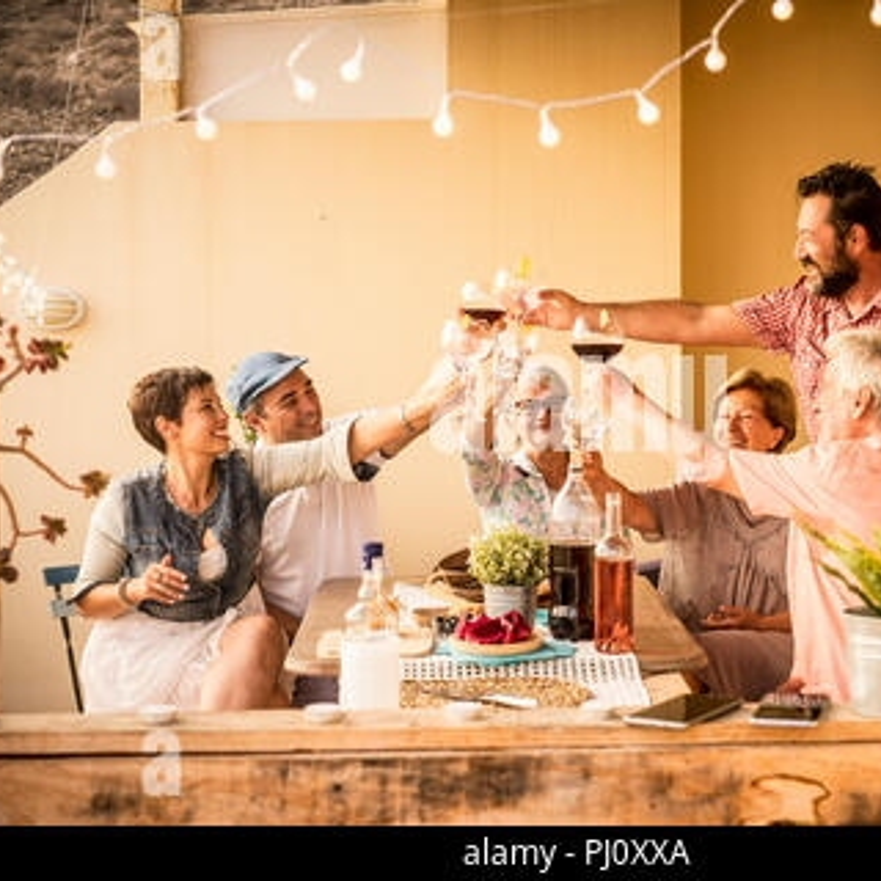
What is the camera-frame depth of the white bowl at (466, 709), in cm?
154.9
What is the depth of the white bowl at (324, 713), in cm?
153.5
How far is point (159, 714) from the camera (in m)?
1.530
